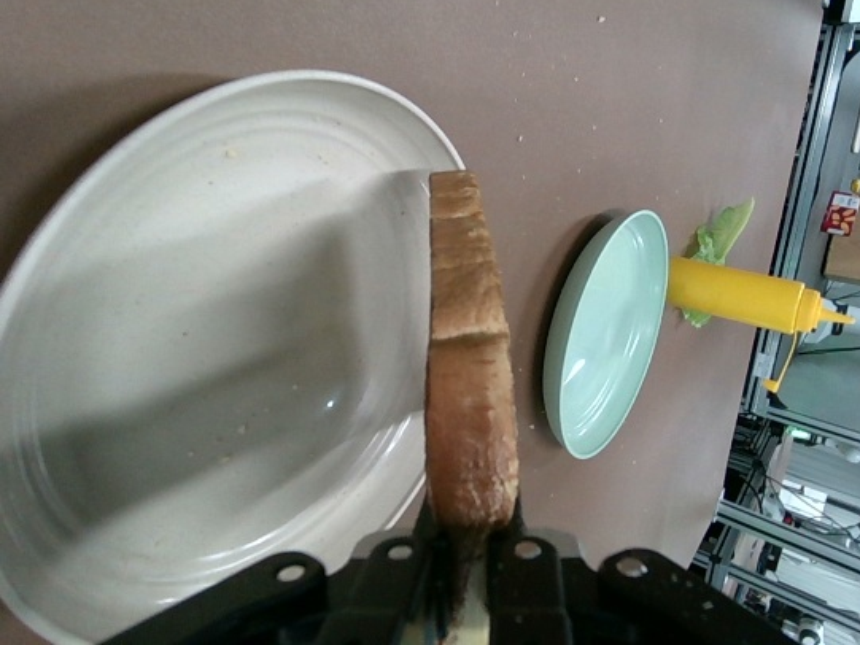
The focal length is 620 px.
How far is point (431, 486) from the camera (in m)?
0.122
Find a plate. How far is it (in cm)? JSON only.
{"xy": [191, 407], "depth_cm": 19.4}
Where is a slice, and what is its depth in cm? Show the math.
Location: (471, 383)
Opposite edges: (428, 351), (507, 349)
Apparent span = √((507 − 428)² + (351 − 349)²) = 79 px
Physical span ≈ 1.7 cm
Depth = focal length × physical span / apparent span = 620 × 1.7 / 79 = 13.3 cm
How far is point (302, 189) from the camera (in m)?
0.218
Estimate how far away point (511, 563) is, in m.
0.112
